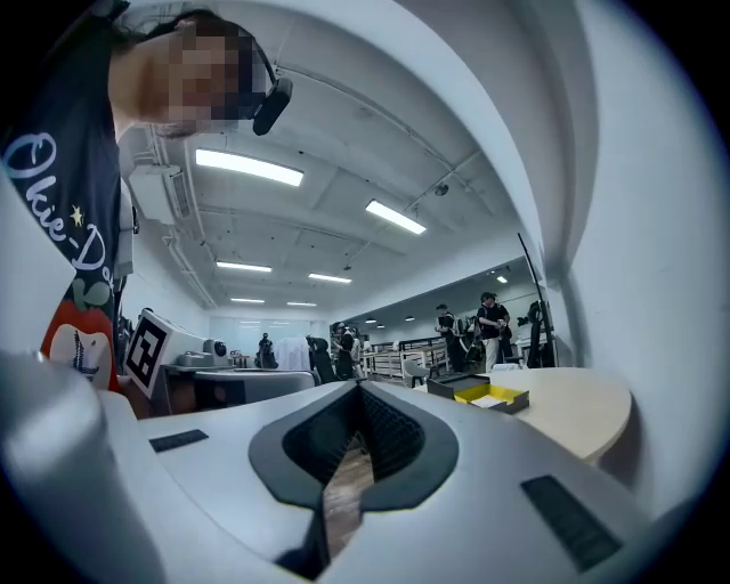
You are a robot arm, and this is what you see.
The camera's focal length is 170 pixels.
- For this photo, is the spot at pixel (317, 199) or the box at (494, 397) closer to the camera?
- The box at (494, 397)
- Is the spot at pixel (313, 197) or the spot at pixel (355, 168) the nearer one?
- The spot at pixel (355, 168)
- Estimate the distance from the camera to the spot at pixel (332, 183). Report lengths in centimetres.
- ~238 centimetres
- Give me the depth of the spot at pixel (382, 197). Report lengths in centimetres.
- ~275 centimetres
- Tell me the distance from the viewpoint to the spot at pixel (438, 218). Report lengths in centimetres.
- ~304 centimetres
